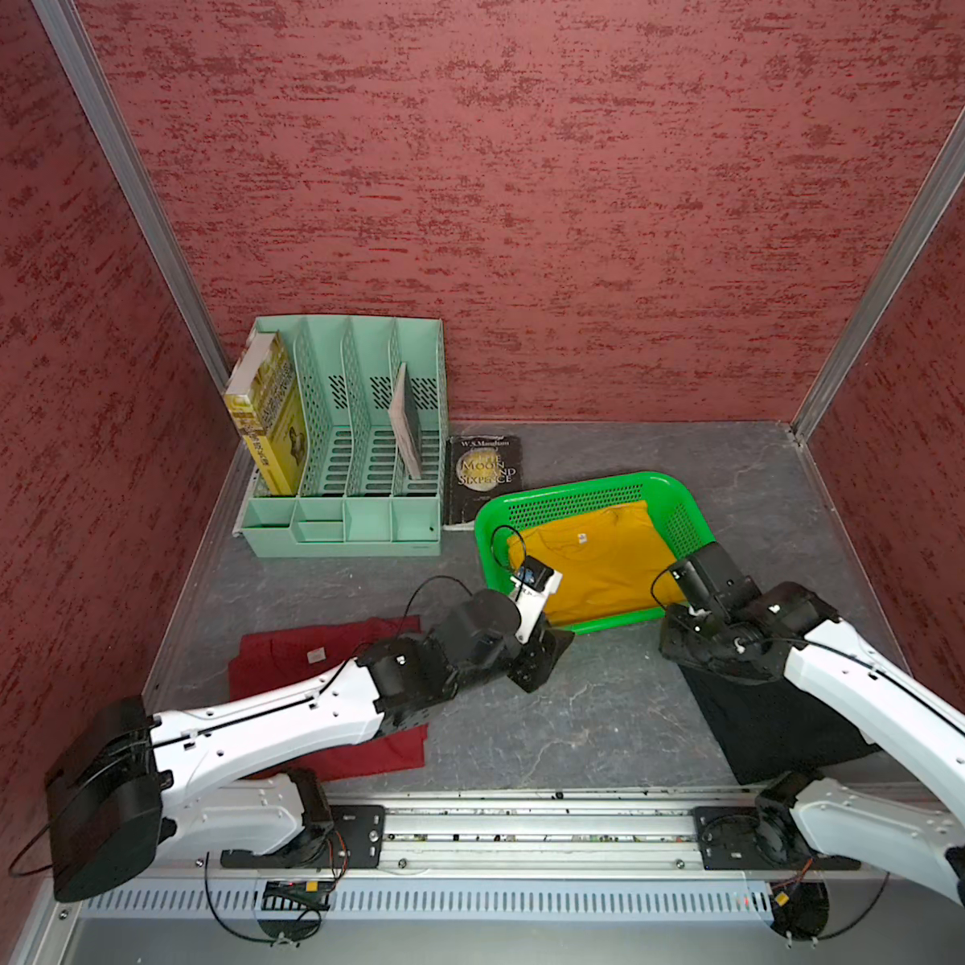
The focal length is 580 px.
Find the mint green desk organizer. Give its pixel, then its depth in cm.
(371, 392), 115.3 cm
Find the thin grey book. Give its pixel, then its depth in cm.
(403, 410), 99.7 cm
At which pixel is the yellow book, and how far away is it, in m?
(264, 405), 0.946 m
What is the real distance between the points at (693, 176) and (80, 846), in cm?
103.3
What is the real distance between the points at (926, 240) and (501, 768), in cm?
103.1
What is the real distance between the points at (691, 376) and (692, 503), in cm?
31.8
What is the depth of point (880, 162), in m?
0.861
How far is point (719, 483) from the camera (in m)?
1.143
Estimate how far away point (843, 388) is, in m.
1.133
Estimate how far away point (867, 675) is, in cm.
49.6
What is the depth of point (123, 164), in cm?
83.9
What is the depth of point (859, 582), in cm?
105.9
